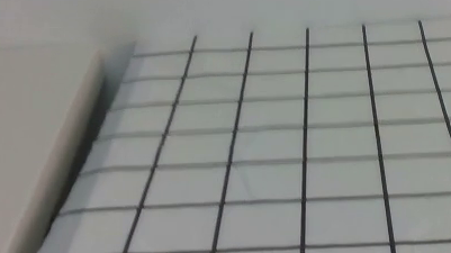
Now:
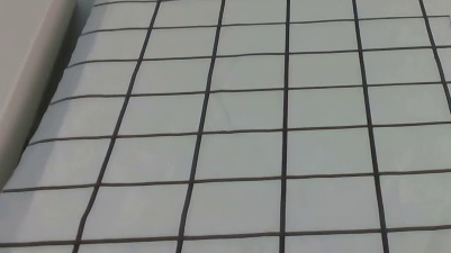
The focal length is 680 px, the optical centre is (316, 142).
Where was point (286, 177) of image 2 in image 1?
[304, 246]
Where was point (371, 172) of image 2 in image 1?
[387, 242]
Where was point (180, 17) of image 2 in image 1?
[204, 93]
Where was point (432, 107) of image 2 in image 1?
[446, 178]
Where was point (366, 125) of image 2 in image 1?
[382, 195]
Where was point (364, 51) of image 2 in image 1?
[380, 124]
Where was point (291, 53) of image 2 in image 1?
[310, 126]
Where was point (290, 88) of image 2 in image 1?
[309, 159]
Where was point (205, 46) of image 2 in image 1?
[227, 120]
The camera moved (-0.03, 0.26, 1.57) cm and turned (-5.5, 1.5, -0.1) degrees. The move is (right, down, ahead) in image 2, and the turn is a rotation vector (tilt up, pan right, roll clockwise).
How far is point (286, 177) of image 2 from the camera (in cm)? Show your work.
In image 1: (304, 246)
Lens distortion: small
Without the rotation = (304, 246) rotated by (5.5, -1.5, 0.1) degrees = (286, 180)
Shift in y = 180 - 177 = 3 px, too small to triangulate
Depth by eye ≈ 35.9 cm
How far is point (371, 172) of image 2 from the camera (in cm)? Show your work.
In image 1: (387, 242)
Lens distortion: small
Without the rotation = (387, 242) rotated by (5.5, -1.5, 0.1) degrees = (368, 176)
Shift in y = 176 - 172 = 4 px, too small to triangulate
Depth by eye ≈ 36.0 cm
